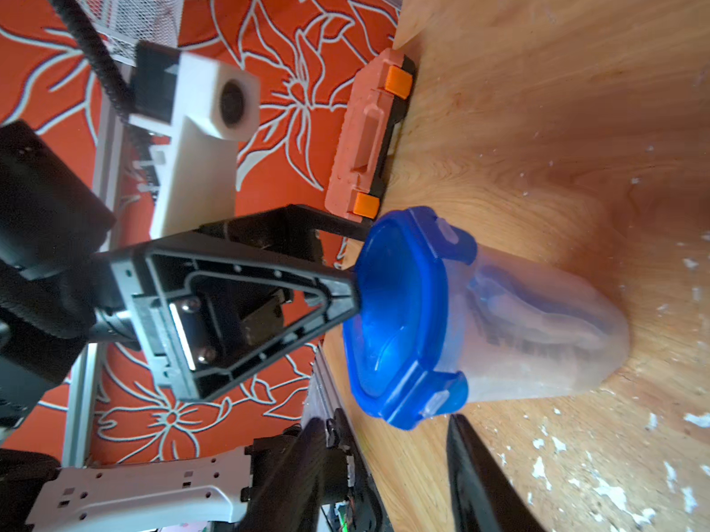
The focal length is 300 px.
Q: Fingertips to the fitted lid at (395, 335): how far? Round it.
A: 4 cm
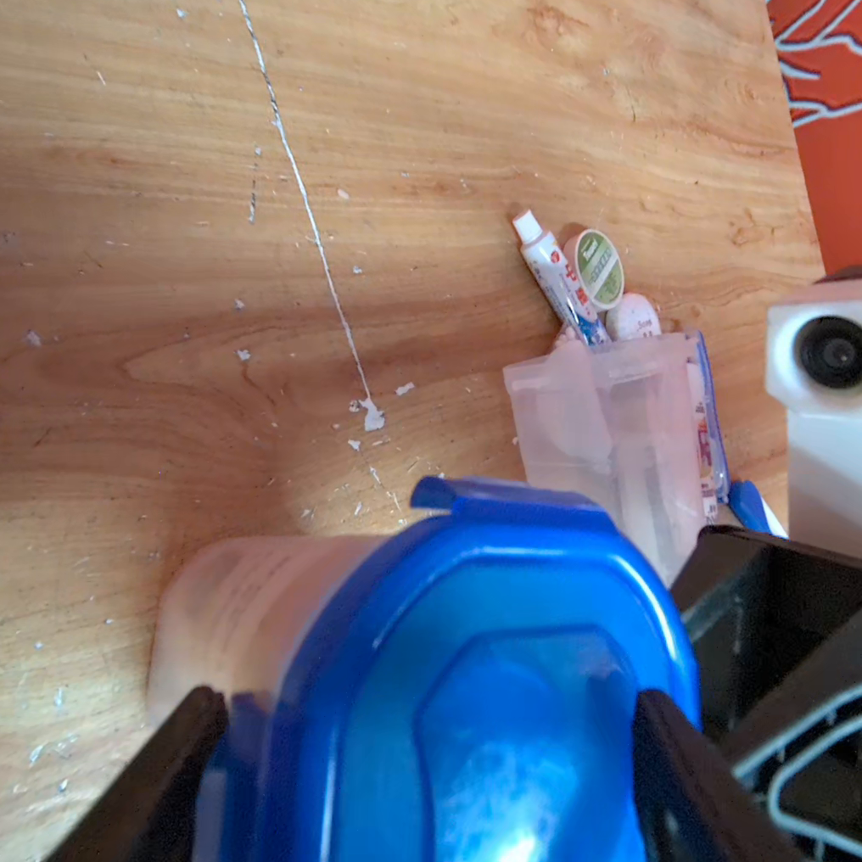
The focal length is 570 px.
Q: Fingertips to the blue lid at (426, 789): how far? Round it.
A: 2 cm
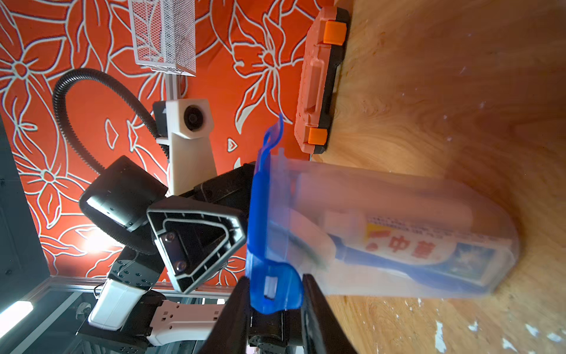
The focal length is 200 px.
Q: Fingertips to the orange tool case at (323, 59): how far? Round it.
A: 41 cm
